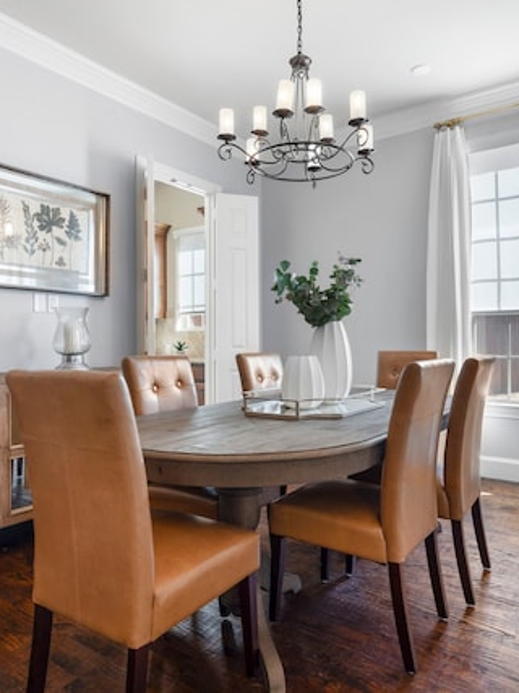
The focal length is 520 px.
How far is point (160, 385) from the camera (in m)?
2.482
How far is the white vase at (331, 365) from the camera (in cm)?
221.1
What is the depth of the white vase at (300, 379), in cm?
207.0
